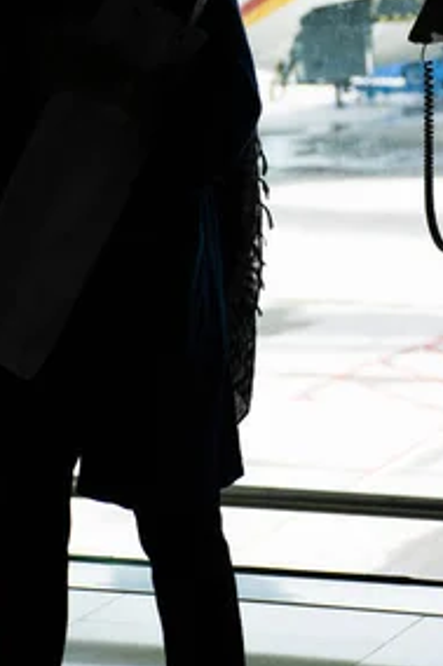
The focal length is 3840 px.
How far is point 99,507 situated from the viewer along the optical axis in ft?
30.7

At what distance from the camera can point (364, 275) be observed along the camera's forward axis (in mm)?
8731

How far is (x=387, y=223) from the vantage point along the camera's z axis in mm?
8702

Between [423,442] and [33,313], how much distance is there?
10.5 feet

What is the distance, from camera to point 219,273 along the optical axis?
5954 mm

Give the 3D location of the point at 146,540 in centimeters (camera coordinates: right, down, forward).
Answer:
(-12, 32, 596)

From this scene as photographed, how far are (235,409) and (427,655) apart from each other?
5.19 ft

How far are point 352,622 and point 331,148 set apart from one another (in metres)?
1.30

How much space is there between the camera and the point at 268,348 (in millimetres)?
8939

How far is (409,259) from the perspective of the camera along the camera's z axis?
8.66 m

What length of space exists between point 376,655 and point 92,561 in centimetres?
130

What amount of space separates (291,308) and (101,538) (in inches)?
27.7

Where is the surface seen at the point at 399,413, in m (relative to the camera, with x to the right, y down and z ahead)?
(0.41, 0.18, 8.75)

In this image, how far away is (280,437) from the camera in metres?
8.86

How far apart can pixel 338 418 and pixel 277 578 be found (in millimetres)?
501

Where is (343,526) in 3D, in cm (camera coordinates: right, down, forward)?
(29, 45, 901)

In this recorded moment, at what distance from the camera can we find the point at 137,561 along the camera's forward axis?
8.67m

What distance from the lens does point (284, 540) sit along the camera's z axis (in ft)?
29.0
